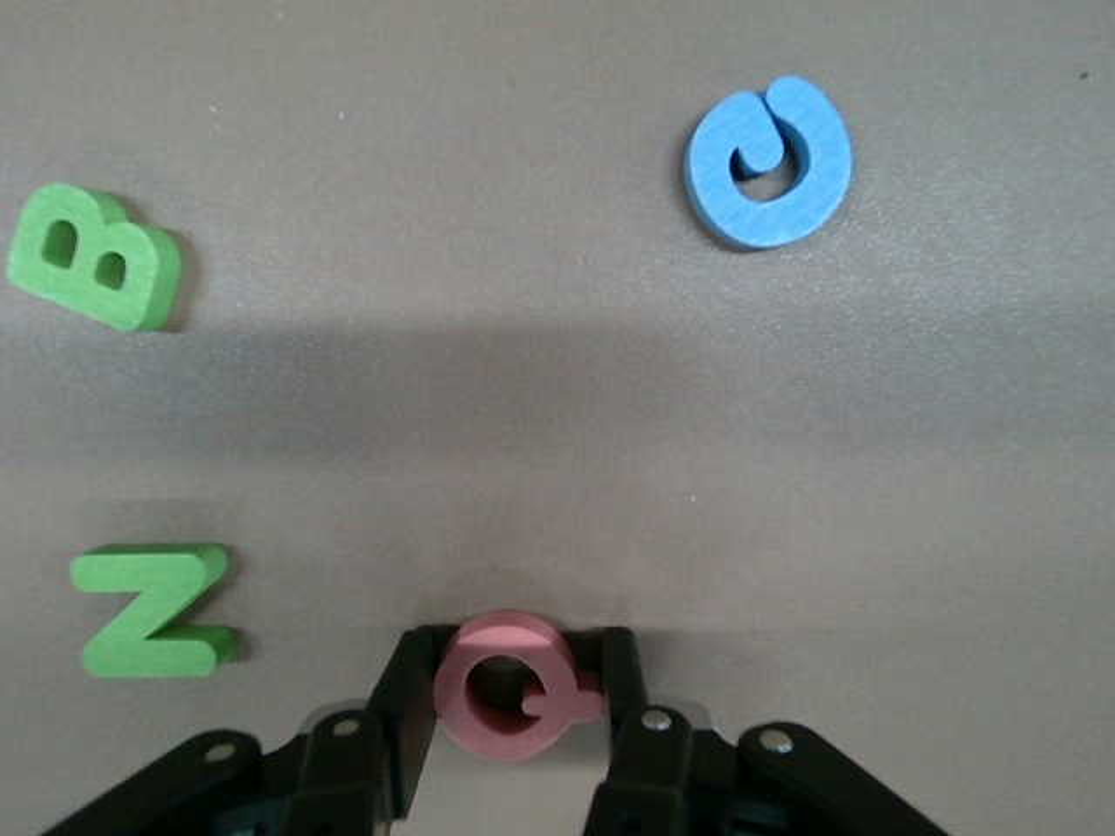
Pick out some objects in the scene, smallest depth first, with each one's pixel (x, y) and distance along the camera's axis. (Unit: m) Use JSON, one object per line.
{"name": "blue foam letter G", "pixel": [755, 126], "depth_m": 0.131}
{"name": "green foam letter B", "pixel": [79, 249], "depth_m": 0.141}

